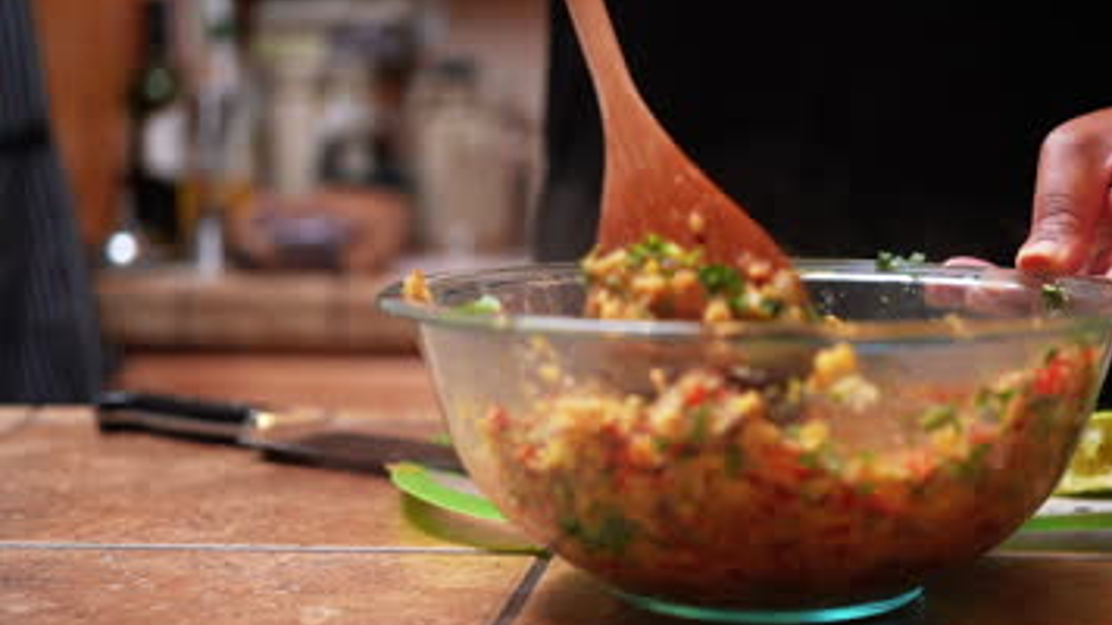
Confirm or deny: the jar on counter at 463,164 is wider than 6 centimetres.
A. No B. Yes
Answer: B
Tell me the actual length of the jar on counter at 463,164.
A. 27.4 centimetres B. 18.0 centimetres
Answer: B
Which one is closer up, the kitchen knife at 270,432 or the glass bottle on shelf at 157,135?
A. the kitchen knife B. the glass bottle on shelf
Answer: A
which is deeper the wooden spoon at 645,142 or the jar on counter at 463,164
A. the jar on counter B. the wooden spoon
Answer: A
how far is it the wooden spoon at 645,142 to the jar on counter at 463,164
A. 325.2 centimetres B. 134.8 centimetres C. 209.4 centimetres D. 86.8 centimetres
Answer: B
